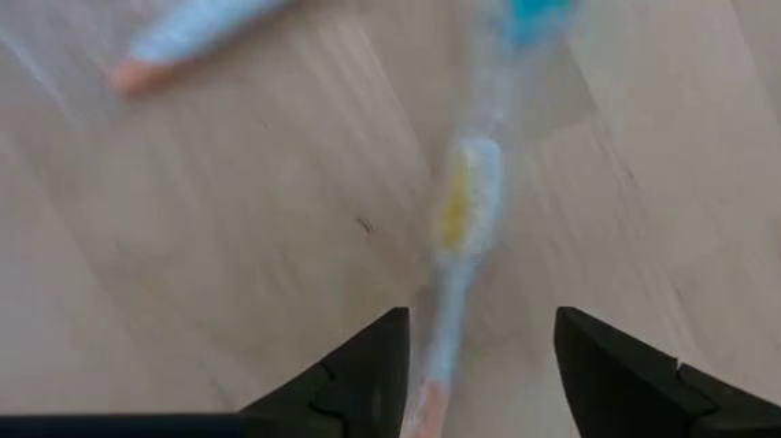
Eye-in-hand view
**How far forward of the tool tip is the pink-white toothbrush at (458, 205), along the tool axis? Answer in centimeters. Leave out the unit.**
1.9

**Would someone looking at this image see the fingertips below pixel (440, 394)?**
no

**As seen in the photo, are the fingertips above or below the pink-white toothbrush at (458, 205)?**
below

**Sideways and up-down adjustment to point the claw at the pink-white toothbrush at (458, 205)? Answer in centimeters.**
left by 0.5, then up by 2.5

